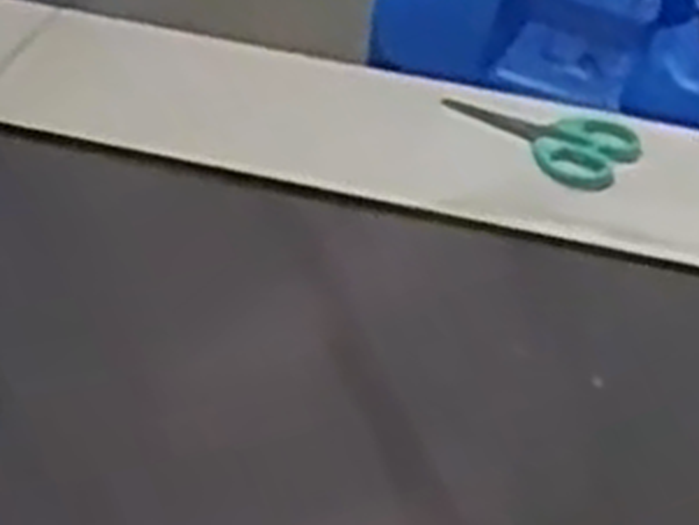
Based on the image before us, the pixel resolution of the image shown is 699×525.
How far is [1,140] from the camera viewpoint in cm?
98.7

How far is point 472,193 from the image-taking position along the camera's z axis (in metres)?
0.933

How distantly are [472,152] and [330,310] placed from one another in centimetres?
13.8

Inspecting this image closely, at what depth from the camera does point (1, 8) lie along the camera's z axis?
108.1cm

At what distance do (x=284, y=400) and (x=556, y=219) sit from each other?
0.259m

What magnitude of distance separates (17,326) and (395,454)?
25.2 cm

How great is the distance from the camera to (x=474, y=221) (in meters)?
0.927

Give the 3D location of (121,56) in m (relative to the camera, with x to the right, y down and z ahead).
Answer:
(-0.136, -0.124, 1.038)

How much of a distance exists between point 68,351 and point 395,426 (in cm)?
21.1

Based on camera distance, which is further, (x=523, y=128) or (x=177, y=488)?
(x=177, y=488)

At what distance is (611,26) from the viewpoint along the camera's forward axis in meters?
1.030

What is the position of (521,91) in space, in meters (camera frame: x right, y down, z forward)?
(0.104, -0.103, 1.026)

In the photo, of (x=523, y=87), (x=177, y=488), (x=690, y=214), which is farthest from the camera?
(x=177, y=488)

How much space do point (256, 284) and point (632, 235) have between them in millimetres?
238

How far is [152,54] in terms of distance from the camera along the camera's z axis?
104.5 centimetres

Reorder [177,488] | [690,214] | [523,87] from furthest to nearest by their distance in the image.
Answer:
1. [177,488]
2. [523,87]
3. [690,214]

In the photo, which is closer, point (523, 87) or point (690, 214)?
point (690, 214)

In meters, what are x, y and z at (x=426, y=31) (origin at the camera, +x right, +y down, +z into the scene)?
(0.047, -0.142, 1.044)

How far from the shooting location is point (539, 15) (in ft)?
3.379

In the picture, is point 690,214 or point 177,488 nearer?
point 690,214

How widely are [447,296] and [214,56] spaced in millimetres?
204

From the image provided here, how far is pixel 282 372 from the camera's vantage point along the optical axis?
1078 millimetres

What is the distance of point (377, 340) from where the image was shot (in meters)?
1.041
